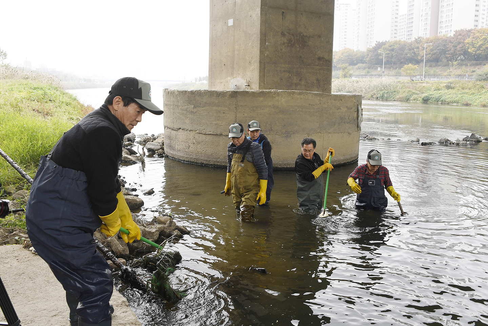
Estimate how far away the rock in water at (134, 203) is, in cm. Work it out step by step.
Edge pixels: (122, 195), (143, 204)
Real size ≈ 43.0 cm
Size in pixels = √((143 − 122)² + (204 − 195)²) = 23 px
Focal length ≈ 380 px
Distance from the camera = focal length × real size / size in pixels = 380 × 43.0 / 23 = 710.4 cm
